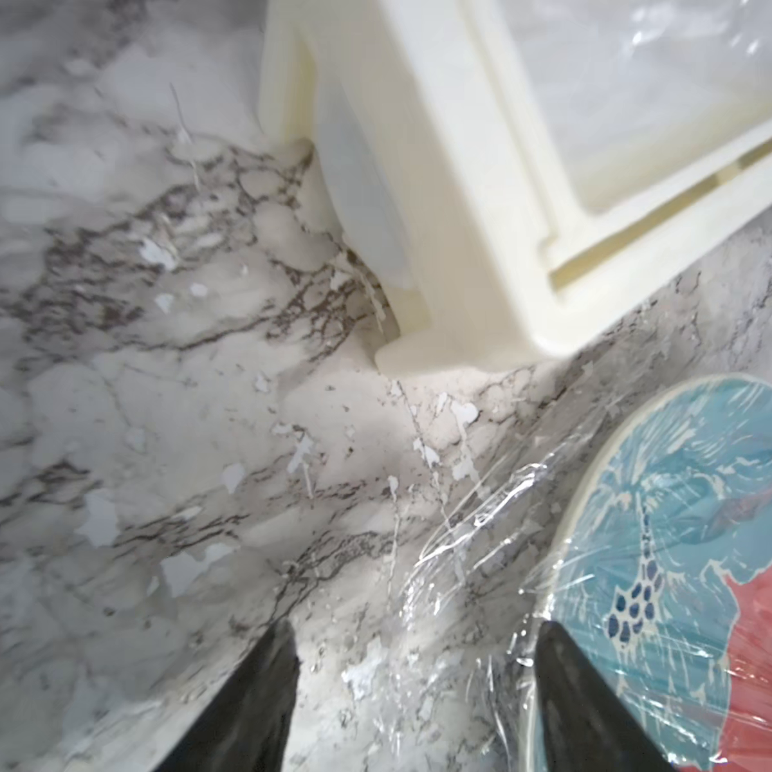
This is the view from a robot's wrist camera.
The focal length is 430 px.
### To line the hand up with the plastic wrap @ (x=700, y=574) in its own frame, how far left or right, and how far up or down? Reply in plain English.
The alignment correction needed for the plastic wrap @ (x=700, y=574) in the end effector's frame is 12.4 cm to the right and 5.9 cm down.

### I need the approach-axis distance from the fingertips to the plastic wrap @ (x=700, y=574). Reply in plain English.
The approach-axis offset between the TCP and the plastic wrap @ (x=700, y=574) is 6.9 cm.

